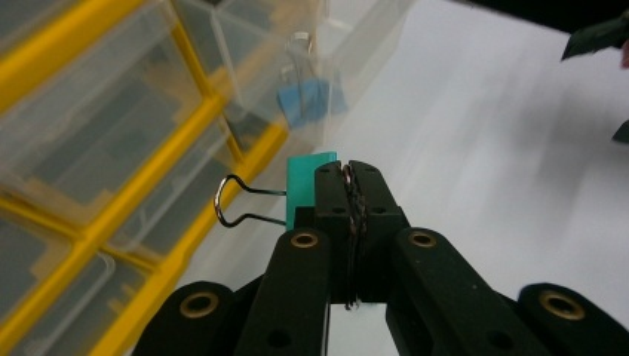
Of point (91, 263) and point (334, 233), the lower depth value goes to point (334, 233).
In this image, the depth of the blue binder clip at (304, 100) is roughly 0.178 m.
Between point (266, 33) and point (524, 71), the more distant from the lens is point (524, 71).
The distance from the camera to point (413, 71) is 0.394 m.
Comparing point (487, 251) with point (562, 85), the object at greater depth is point (562, 85).
